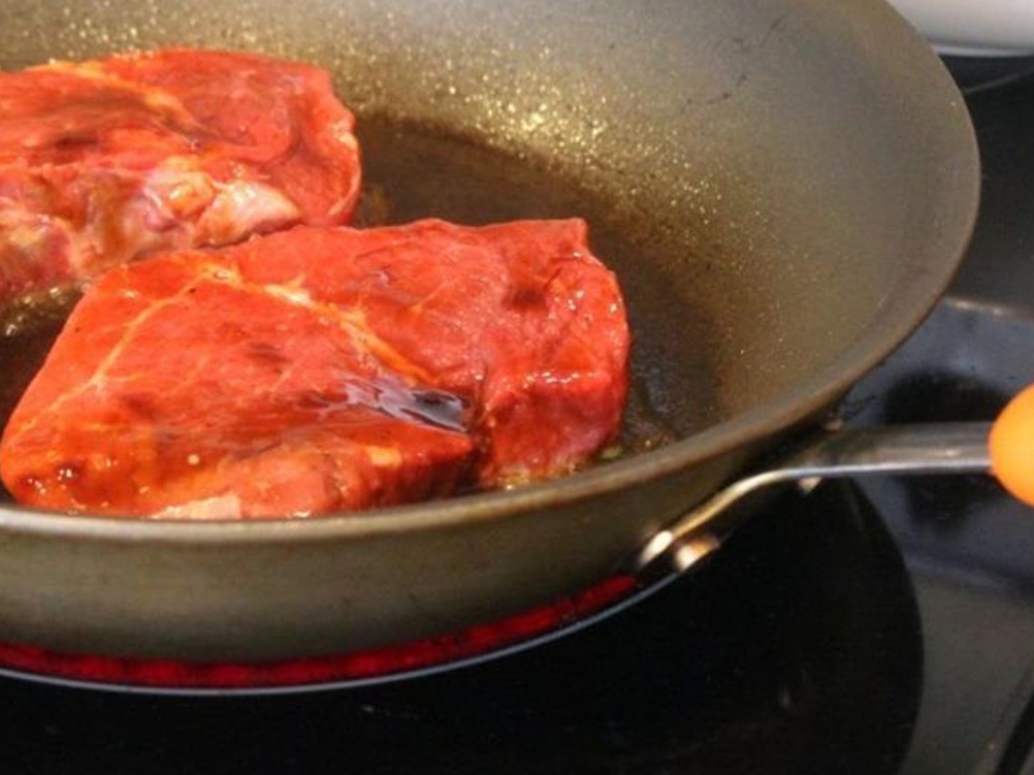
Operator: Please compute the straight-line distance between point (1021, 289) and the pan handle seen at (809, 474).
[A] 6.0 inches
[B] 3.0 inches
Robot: A
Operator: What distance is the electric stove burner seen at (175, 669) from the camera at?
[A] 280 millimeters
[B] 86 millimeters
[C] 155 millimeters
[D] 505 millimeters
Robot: D
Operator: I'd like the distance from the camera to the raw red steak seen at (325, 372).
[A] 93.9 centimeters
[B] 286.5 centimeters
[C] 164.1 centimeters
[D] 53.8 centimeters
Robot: D
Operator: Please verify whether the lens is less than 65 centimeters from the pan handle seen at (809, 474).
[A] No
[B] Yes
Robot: B
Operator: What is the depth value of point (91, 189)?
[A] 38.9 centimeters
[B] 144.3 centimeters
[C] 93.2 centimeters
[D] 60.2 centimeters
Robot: D
